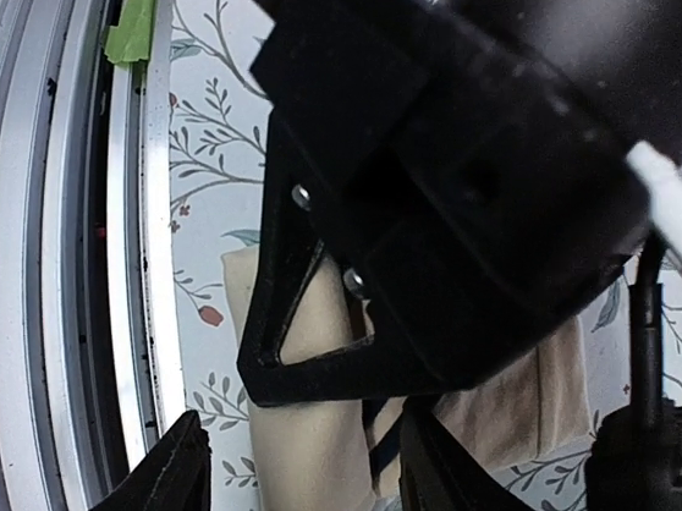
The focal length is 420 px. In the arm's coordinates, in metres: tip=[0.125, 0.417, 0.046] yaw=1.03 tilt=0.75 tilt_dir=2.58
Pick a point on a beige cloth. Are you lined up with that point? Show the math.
Beige cloth: pixel (312, 446)
Spot straight below the gripper: (303, 422)
Gap right in the image ≈ 0.002 m
Gap up in the image ≈ -0.007 m
Image right, in the arm's axes = (cos(yaw), sin(yaw)) = (cos(1.03), sin(1.03)) = (0.515, 0.857)
Image up, in the arm's axes = (-sin(yaw), cos(yaw)) = (-0.857, 0.515)
Move = gap right · image right + gap up · image up = 0.002 · (0.515, 0.857) + (-0.007) · (-0.857, 0.515) = (0.007, -0.002) m
Goal = tip + move = (0.125, 0.417) + (0.007, -0.002) = (0.132, 0.415) m
Length of the move = √(0.007² + (-0.002)²) = 0.007 m
Lined up (within 0.02 m)? 0.007 < 0.02, so yes
